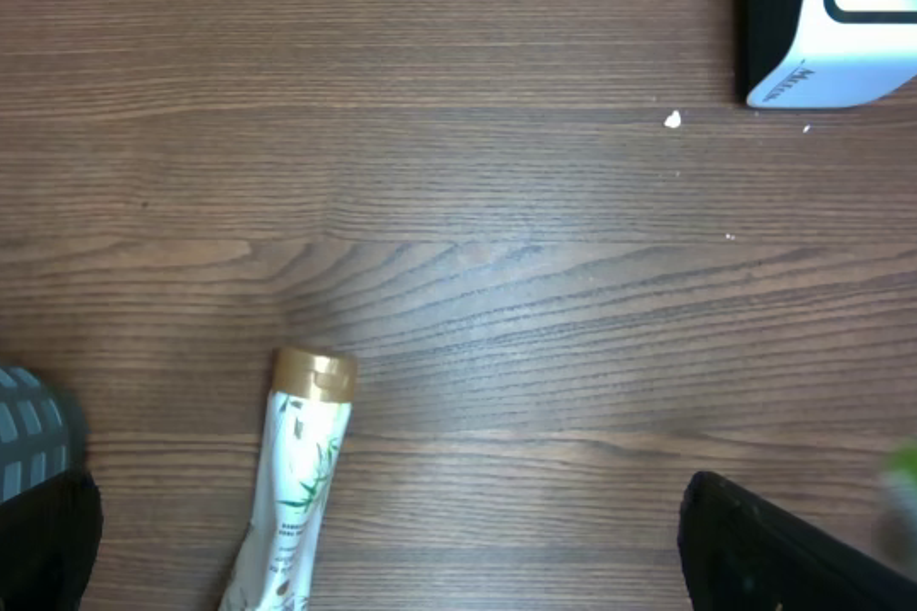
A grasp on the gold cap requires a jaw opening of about three centimetres.
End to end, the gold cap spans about five centimetres.
